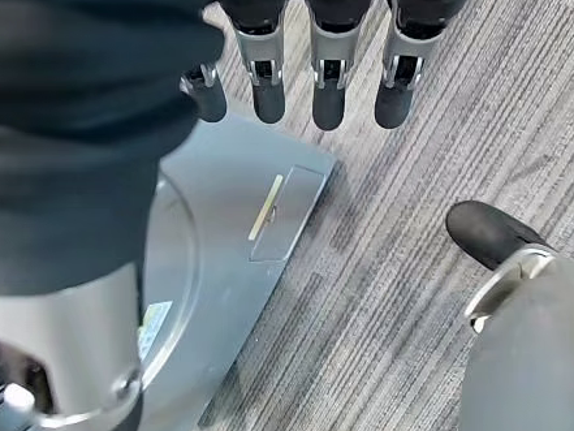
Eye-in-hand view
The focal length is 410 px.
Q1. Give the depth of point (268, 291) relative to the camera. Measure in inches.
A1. 22.7 inches

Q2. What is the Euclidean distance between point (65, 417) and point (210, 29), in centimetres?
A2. 7.1 centimetres

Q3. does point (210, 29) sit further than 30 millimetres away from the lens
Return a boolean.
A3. true

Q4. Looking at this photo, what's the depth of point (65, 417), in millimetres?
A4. 74 millimetres

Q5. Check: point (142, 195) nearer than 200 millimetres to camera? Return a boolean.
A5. true

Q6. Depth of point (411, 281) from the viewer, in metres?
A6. 0.569 metres

